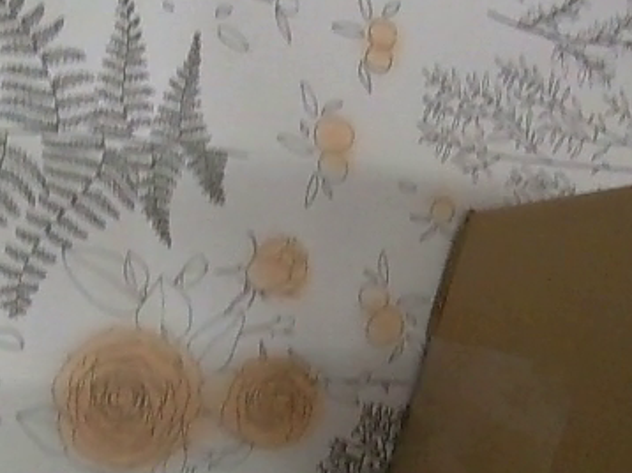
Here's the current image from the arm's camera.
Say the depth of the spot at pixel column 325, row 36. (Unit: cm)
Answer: 21.8
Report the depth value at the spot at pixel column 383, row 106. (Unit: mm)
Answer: 222
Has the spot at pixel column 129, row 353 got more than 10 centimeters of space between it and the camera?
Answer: Yes.
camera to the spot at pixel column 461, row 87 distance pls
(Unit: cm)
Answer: 23.2
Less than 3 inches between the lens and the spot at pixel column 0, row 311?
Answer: No.
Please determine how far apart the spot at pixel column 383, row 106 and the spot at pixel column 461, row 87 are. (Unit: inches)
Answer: 1.2
